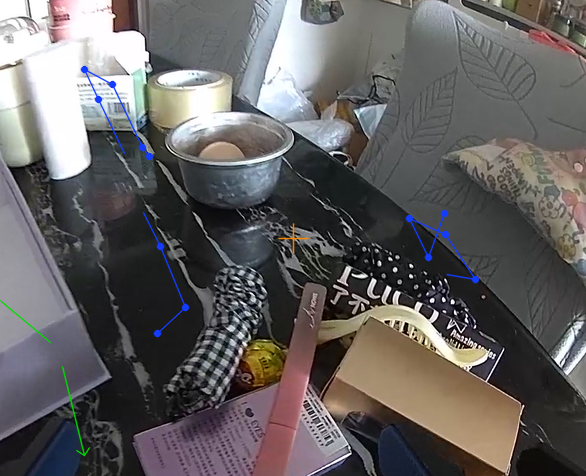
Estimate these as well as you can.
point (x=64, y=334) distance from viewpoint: 14.5cm
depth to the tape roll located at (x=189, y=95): 40.3cm
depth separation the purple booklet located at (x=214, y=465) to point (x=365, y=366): 2.7cm
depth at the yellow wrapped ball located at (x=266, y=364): 17.7cm
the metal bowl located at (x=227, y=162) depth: 26.0cm
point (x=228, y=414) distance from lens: 16.2cm
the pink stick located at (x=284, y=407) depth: 15.7cm
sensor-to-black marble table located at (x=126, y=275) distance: 24.0cm
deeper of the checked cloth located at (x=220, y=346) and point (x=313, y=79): Point (x=313, y=79)
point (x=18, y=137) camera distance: 31.0cm
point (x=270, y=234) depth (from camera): 29.2cm
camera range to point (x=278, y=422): 15.0cm
